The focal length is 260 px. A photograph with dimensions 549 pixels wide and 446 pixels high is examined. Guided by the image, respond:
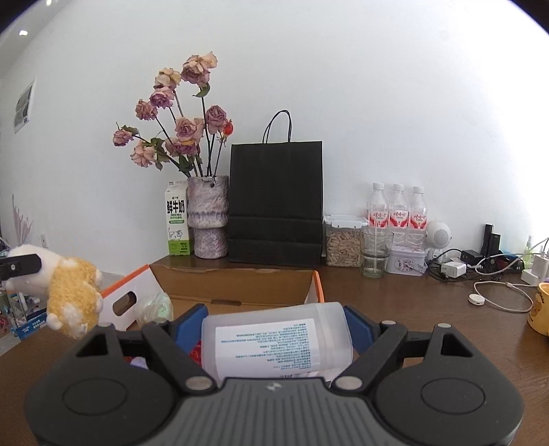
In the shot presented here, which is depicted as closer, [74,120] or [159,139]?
[159,139]

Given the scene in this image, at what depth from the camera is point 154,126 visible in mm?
791

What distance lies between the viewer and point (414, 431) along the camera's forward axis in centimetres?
3.5

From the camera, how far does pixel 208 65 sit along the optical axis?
44.3 centimetres

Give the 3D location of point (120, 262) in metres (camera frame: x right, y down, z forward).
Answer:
(-0.685, 0.065, 0.981)

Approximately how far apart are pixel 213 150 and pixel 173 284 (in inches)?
16.95

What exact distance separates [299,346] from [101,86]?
1320 mm

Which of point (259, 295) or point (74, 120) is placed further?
point (74, 120)

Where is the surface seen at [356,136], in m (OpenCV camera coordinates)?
(0.239, -0.326, 0.671)

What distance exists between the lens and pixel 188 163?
68.2 centimetres

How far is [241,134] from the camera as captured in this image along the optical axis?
0.74 meters

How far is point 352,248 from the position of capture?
650 mm

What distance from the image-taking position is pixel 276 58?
651 millimetres

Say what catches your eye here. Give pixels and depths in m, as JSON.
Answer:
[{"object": "translucent plastic jar", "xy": [274, 340], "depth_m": 0.110}, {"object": "open cardboard box", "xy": [240, 281], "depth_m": 0.461}, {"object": "white wall", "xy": [343, 86], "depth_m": 0.637}, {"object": "brown bench", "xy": [429, 309], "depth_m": 0.423}]

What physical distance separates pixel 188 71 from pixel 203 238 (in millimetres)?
468

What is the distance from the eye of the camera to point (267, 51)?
0.65 m

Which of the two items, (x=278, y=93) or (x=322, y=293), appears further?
(x=278, y=93)

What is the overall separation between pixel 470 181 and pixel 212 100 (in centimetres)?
87.9
